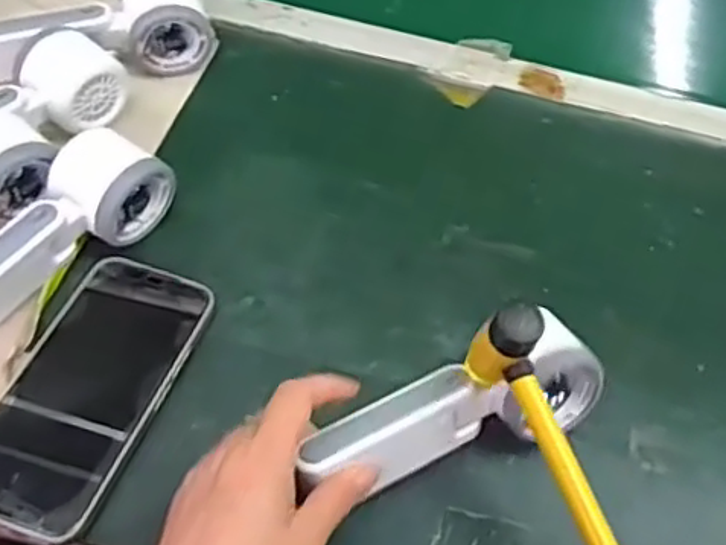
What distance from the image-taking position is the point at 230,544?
37.4 centimetres

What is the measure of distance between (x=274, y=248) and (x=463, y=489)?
0.631 feet

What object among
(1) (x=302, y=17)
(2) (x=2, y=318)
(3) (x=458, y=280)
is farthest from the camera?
(1) (x=302, y=17)

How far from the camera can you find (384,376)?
503 mm

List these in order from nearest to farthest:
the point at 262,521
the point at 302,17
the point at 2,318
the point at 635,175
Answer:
the point at 262,521
the point at 2,318
the point at 635,175
the point at 302,17

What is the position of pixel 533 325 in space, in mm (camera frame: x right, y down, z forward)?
(80, 24, 396)

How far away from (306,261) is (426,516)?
18.0cm

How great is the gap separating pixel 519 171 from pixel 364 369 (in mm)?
201

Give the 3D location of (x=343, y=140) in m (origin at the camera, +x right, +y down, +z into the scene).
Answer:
(-0.014, -0.096, 0.618)

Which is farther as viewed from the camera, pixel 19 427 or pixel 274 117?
pixel 274 117

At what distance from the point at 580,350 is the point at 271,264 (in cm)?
20.2

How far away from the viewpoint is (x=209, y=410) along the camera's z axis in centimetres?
48.1

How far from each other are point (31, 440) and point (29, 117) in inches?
8.65

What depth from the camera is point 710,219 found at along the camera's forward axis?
0.59 metres

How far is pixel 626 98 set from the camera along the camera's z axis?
26.51 inches

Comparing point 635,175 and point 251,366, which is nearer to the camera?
point 251,366

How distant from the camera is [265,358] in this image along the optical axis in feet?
1.65

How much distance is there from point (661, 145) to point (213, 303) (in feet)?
1.15

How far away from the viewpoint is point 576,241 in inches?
22.46

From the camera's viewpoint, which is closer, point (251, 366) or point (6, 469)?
point (6, 469)

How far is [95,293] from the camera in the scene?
50.0 centimetres

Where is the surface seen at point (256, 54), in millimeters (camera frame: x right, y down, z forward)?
(-82, -169, 658)

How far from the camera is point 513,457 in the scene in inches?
19.13
